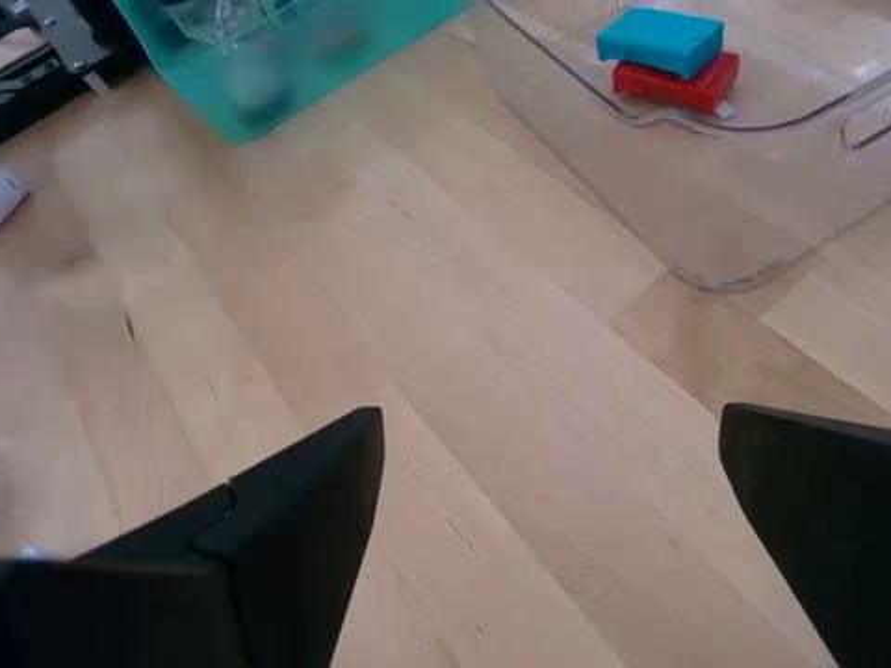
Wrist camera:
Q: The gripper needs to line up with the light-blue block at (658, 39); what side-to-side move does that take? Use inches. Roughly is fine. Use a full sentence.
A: The side offset from the fingertips to the light-blue block at (658, 39) works out to 3 inches right.
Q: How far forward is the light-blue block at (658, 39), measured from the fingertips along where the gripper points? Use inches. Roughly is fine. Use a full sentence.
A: Depth-wise, along the approach, the light-blue block at (658, 39) lies in front of the fingers by 10 inches.
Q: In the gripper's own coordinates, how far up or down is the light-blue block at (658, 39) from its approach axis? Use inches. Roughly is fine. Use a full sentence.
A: In the gripper's frame, the light-blue block at (658, 39) sits relative to its pointing line, up or down, at 3 inches up.
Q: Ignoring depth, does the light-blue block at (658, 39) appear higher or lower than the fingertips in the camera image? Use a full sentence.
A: In the camera image, the light-blue block at (658, 39) appears higher than the fingertips.
